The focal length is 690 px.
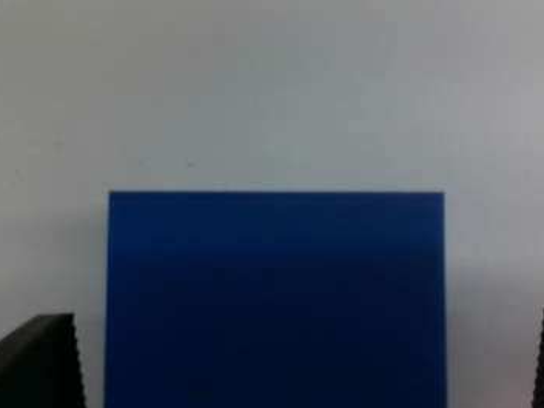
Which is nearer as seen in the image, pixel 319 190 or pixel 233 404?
pixel 233 404

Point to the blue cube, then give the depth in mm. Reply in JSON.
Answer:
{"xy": [275, 314], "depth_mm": 101}

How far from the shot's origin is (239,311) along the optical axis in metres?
0.101

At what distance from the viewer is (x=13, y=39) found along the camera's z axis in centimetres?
15.8

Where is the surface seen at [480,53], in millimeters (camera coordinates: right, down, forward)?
(48, -35, 158)

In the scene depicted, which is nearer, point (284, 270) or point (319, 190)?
point (284, 270)

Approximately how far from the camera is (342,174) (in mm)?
157

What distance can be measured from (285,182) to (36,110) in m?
0.059

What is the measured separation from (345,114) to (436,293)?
44 mm

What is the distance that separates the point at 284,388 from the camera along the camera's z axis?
0.100m

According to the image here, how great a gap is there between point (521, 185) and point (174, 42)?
8.5 cm

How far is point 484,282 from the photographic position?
156mm

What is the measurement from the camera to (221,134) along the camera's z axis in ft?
0.517

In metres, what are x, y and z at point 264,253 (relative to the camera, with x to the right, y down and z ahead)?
(-0.001, 0.007, 0.101)

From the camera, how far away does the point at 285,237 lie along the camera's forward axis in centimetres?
10.1

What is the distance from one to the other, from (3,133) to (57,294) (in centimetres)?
3.8

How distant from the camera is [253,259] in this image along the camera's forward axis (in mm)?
101
